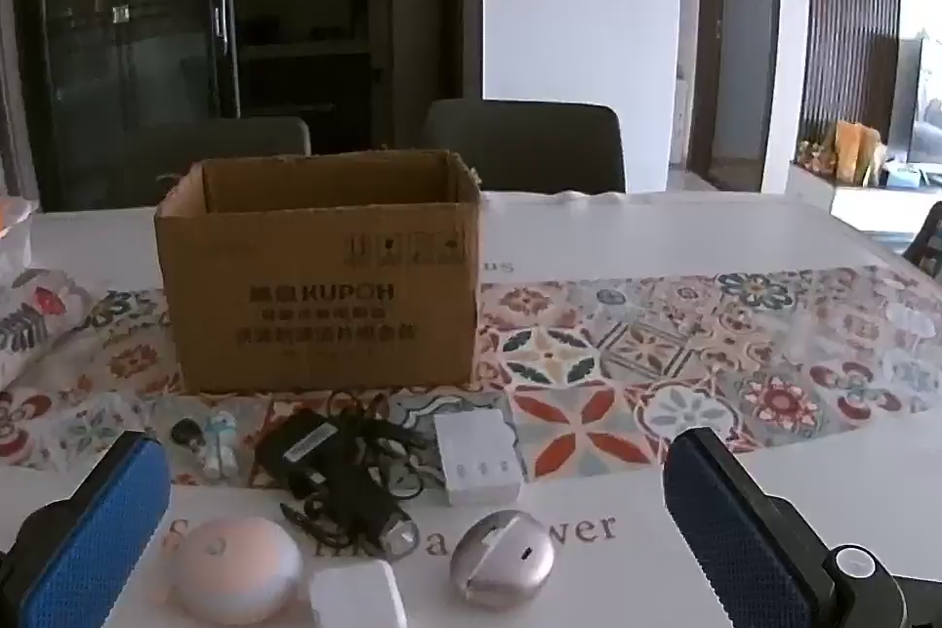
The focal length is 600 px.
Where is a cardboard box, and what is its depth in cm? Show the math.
Pixel: (337, 271)
Endpoints: (164, 277), (478, 266)
Apparent size = √((478 - 164)² + (277 - 266)²) = 314 px
Physical size ≈ 22.8 cm
Depth = focal length · physical size / apparent size = 600 · 22.8 / 314 = 43.6 cm
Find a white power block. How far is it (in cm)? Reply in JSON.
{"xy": [483, 474], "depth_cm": 35.7}
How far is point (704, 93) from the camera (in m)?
3.549
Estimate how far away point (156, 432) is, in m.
0.414
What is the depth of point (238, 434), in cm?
41.7
